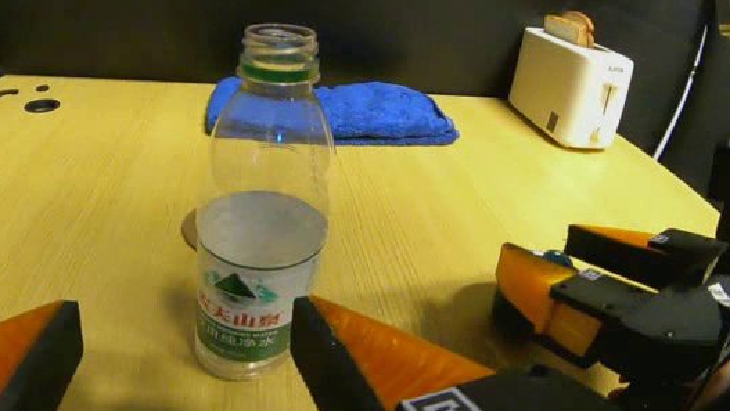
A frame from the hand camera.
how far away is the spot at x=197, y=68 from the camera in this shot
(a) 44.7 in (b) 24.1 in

b

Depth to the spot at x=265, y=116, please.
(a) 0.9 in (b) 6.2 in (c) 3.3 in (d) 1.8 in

b

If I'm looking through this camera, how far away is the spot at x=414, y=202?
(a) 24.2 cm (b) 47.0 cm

b

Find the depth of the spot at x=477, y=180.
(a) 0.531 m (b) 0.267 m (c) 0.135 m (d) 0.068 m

a

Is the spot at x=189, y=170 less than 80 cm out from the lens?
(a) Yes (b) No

a

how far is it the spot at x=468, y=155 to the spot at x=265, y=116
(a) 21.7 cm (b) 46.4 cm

b

